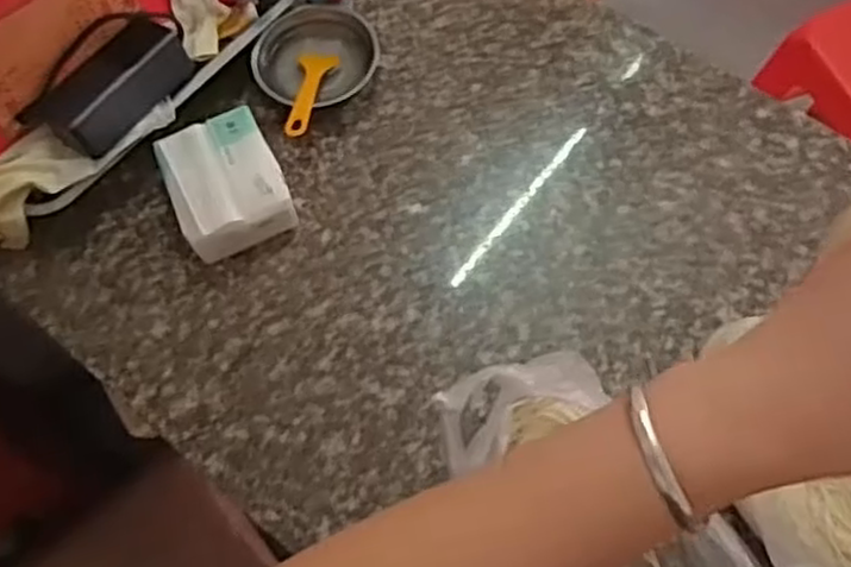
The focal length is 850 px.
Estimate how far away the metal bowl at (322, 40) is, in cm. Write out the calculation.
Edge pixels: (250, 57), (379, 56)
Real span ≈ 12.8 cm
Span in the image = √((379 - 250)² + (57 - 56)²) = 129 px
Distance = focal length × real span / span in the image = 850 × 12.8 / 129 = 84.3 cm
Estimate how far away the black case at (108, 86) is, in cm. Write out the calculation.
Edge pixels: (25, 129), (152, 16)
Real span ≈ 15.2 cm
Span in the image = √((152 - 25)² + (129 - 16)²) = 170 px
Distance = focal length × real span / span in the image = 850 × 15.2 / 170 = 76.0 cm
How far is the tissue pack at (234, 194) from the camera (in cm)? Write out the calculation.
Edge pixels: (194, 123), (245, 252)
Real span ≈ 12.4 cm
Span in the image = √((245 - 194)² + (252 - 123)²) = 139 px
Distance = focal length × real span / span in the image = 850 × 12.4 / 139 = 75.8 cm
